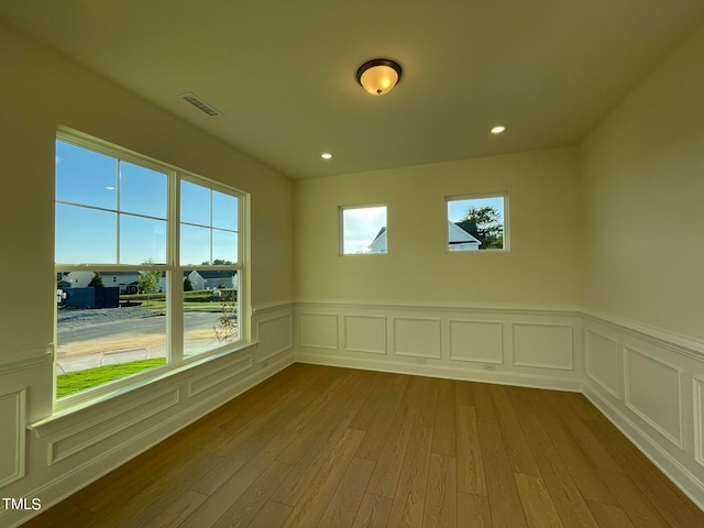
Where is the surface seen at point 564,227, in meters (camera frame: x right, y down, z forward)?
(2.43, -0.42, 3.16)

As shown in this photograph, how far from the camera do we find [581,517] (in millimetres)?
1530

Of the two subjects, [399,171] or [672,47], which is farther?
[399,171]

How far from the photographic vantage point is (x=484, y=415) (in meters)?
2.62

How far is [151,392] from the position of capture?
7.23 ft

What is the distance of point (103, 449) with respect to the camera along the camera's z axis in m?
1.90

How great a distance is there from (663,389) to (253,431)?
10.2 feet

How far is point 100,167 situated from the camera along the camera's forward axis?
2.03 m

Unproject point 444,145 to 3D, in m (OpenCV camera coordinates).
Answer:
(1.04, -1.32, 3.08)

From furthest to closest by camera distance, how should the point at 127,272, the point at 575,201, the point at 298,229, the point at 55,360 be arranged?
the point at 298,229, the point at 575,201, the point at 127,272, the point at 55,360

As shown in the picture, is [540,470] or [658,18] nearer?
[658,18]

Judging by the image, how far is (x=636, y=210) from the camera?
2.20m

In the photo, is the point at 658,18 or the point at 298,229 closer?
the point at 658,18

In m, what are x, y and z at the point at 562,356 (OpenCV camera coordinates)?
(2.37, 1.05, 3.12)

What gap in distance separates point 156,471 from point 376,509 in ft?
5.03

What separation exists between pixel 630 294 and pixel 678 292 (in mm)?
525

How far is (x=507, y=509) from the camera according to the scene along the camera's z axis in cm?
158

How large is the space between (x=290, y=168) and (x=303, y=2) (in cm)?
242

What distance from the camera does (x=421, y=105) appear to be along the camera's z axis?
2.29 m

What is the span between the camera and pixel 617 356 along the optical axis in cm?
243

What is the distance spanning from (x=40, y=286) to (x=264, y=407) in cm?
200

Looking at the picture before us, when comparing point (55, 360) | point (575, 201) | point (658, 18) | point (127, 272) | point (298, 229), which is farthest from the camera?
point (298, 229)

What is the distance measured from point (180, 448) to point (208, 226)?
2.00 meters
